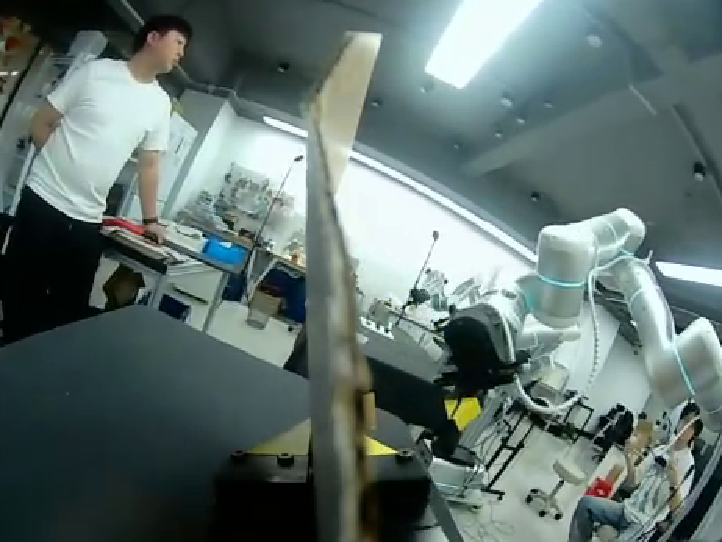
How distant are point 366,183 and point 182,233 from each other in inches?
136.98

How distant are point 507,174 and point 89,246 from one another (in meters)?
4.991

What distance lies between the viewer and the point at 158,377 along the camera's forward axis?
16.28 inches

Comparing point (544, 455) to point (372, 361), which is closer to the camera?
point (372, 361)

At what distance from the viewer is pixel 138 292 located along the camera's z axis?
1.714 metres

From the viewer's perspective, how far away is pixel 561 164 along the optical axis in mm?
3435

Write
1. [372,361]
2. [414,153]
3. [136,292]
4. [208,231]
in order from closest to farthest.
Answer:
1. [372,361]
2. [136,292]
3. [208,231]
4. [414,153]

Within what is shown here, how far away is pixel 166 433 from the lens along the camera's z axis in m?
0.310

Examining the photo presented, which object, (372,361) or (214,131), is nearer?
(372,361)

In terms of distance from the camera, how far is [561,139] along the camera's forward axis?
2528 mm

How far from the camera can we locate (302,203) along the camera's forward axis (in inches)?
183.15

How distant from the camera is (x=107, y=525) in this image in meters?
0.146

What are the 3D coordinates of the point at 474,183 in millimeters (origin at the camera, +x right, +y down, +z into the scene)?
(1685, -1309, 4559)

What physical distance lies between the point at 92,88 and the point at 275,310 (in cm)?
340.6

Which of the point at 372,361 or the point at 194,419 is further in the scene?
the point at 372,361

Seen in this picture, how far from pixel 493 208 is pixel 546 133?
2.068m

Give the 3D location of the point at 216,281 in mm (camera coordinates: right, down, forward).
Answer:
(-1629, 102, 3476)

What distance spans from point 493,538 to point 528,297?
1755 mm

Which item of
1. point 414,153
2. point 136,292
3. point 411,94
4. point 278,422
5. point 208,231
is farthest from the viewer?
point 414,153

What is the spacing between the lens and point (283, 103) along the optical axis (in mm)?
4143

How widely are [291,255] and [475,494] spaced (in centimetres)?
360.1

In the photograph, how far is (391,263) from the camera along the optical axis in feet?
15.830

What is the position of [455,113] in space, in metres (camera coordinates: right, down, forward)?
(1.211, -1.975, 3.657)
